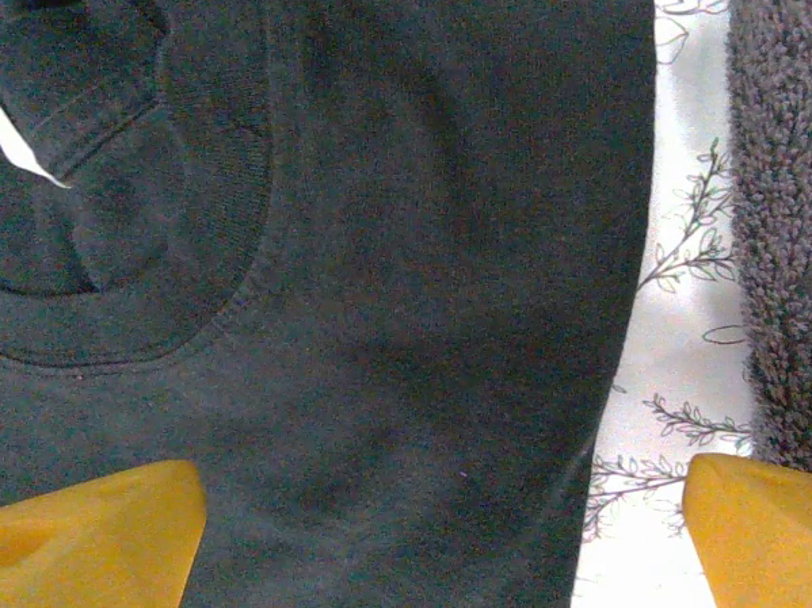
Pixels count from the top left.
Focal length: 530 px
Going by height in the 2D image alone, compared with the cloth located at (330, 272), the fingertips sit lower.
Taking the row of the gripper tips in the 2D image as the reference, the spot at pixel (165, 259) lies above it.
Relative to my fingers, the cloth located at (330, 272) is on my left.
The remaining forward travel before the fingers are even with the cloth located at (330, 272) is 5.4 centimetres.
